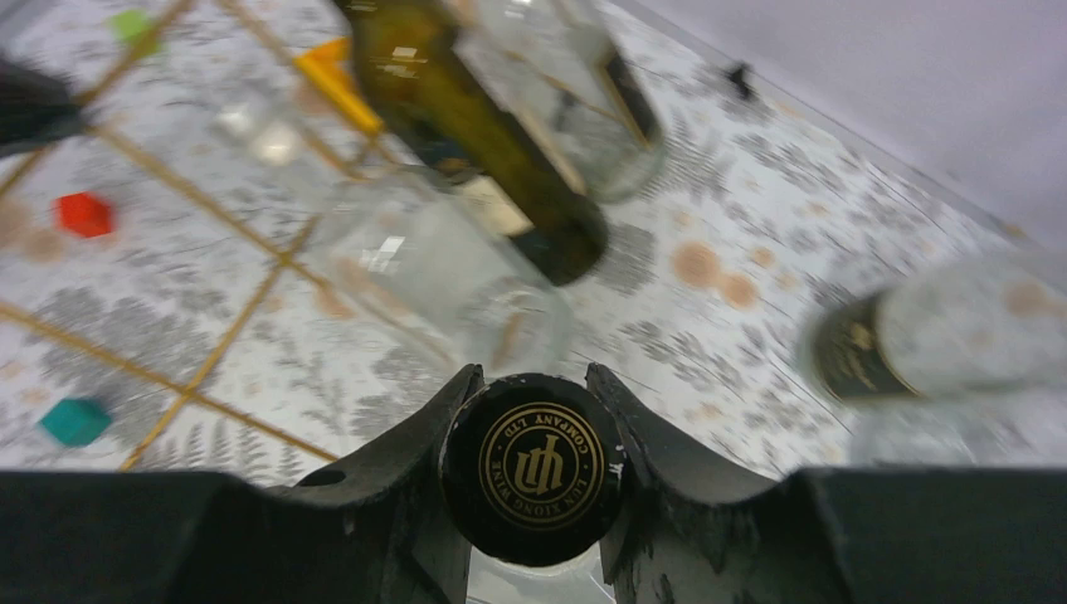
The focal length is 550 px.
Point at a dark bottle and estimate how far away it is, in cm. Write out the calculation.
Location: (476, 137)
Opposite edges: (430, 165), (504, 93)
Size in the image = sqrt((504 - 430)^2 + (165 - 93)^2) = 103 px
True size ≈ 5.9 cm
Distance = focal length * true size / size in the image = 550 * 5.9 / 103 = 31.5 cm
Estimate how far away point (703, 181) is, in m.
0.471
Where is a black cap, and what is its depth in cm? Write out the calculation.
Location: (531, 464)
Opposite edges: (515, 561), (549, 376)
Size in the image = sqrt((549 - 515)^2 + (561 - 376)^2) = 188 px
True size ≈ 3.1 cm
Distance = focal length * true size / size in the image = 550 * 3.1 / 188 = 9.1 cm
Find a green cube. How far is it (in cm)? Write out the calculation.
Location: (76, 422)
Opposite edges: (58, 404), (93, 439)
Size in the image = sqrt((93 - 58)^2 + (439 - 404)^2) = 49 px
True size ≈ 3.4 cm
Distance = focal length * true size / size in the image = 550 * 3.4 / 49 = 38.2 cm
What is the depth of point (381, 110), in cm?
30.1
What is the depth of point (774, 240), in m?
0.460
